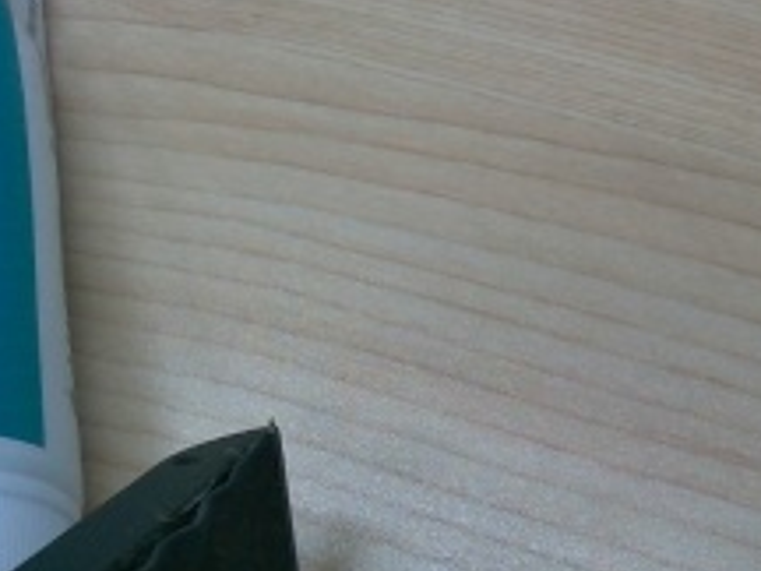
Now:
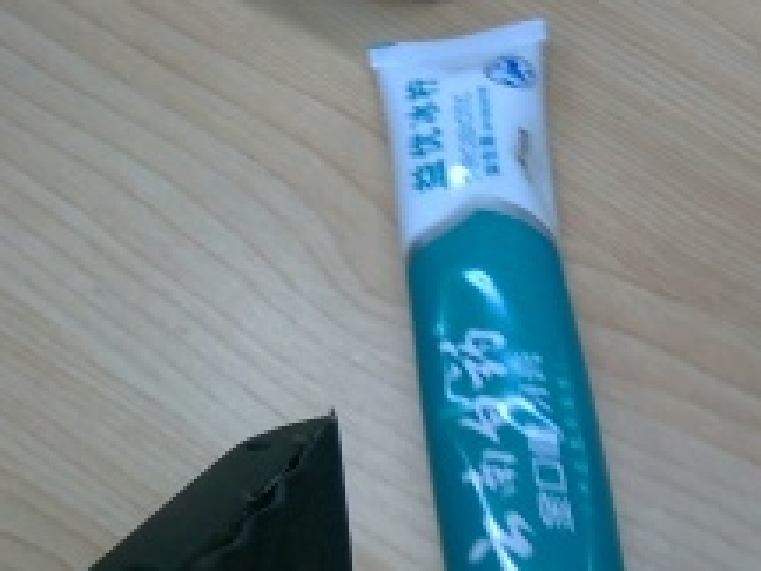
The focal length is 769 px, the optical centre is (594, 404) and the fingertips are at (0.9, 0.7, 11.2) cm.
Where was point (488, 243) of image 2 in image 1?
out of view
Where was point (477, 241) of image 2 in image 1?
out of view
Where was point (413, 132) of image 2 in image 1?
out of view
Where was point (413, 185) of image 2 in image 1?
out of view
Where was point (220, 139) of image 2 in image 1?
out of view
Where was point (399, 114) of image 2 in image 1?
out of view
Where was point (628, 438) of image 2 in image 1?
[127, 175]
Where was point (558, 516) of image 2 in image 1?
out of view
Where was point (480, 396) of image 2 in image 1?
out of view
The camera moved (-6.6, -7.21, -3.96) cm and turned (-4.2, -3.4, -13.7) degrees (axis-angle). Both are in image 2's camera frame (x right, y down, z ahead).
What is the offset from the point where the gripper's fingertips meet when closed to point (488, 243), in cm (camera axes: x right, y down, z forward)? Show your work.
In image 1: out of view, so can't triangulate
Estimated depth: about 16.2 cm
Right of the camera = (x - centre x) * depth / focal length = (488 - 594) * 16.2 / 769 = -2.2 cm
Down from the camera = (y - centre y) * depth / focal length = (243 - 404) * 16.2 / 769 = -3.4 cm
Offset = (right, down, depth) - fingertips = (-2.2, -3.4, 16.2) - (0.9, 0.7, 11.2) = (-3.1, -4.1, 5.0) cm
Between the fingers? no
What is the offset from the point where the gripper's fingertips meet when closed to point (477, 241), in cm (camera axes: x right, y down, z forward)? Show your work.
In image 1: out of view, so can't triangulate
Estimated depth: about 16.2 cm
Right of the camera = (x - centre x) * depth / focal length = (477 - 594) * 16.2 / 769 = -2.5 cm
Down from the camera = (y - centre y) * depth / focal length = (241 - 404) * 16.2 / 769 = -3.4 cm
Offset = (right, down, depth) - fingertips = (-2.5, -3.4, 16.2) - (0.9, 0.7, 11.2) = (-3.4, -4.1, 5.0) cm
Between the fingers? no
